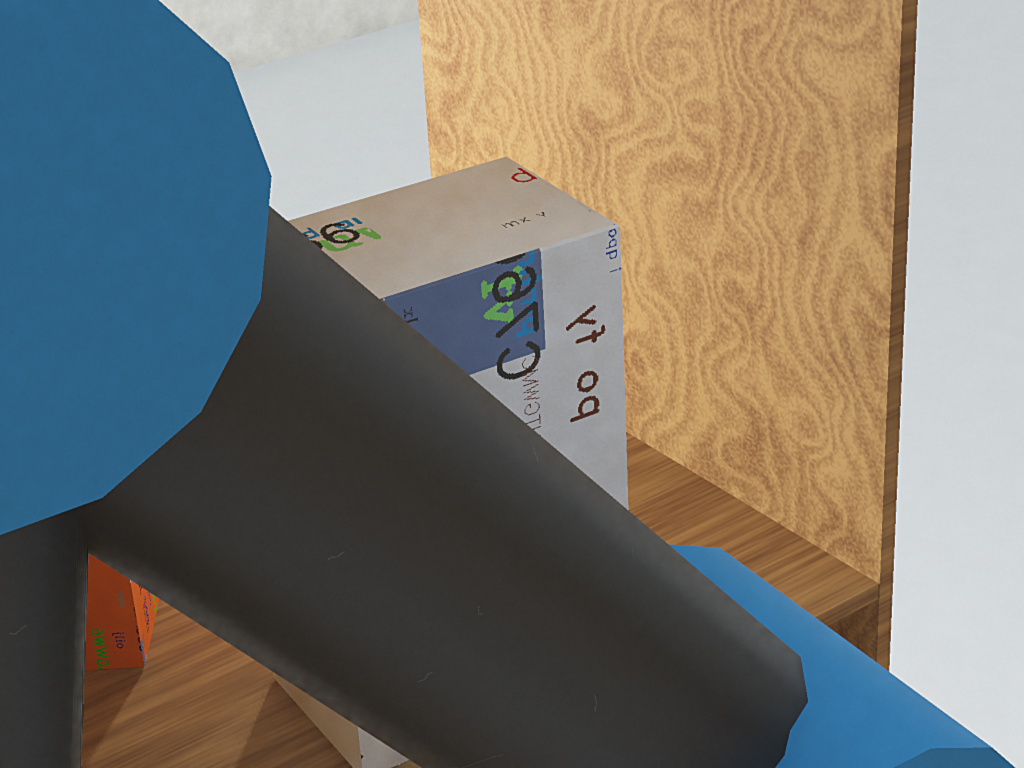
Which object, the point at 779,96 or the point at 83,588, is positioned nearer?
the point at 83,588

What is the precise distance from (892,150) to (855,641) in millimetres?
181

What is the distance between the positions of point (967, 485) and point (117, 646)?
2.426 metres

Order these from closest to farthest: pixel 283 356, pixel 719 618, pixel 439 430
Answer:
1. pixel 283 356
2. pixel 439 430
3. pixel 719 618

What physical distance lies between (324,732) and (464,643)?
285mm

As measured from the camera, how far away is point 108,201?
0.974 feet

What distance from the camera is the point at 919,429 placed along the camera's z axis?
312.7 cm

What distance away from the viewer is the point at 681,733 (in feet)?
1.366

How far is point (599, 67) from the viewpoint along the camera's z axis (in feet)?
2.423

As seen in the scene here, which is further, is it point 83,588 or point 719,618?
point 719,618

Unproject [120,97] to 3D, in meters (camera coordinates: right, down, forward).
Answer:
(-0.052, -0.038, 0.292)

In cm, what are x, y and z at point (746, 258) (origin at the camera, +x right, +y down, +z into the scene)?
(7.6, -4.1, 70.9)

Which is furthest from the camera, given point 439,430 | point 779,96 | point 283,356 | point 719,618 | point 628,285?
point 628,285

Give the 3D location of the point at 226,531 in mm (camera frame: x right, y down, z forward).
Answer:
(-45, 23, 347)

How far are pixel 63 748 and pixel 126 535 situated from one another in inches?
1.53

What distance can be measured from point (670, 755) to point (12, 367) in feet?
0.555

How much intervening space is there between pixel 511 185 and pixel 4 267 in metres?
0.346

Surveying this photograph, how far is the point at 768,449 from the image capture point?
0.734m

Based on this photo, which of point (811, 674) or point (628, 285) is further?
point (628, 285)

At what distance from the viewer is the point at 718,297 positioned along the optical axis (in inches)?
28.66

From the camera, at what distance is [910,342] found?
3351mm

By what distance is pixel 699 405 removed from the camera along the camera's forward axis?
0.758 m

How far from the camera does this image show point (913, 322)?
134.12 inches
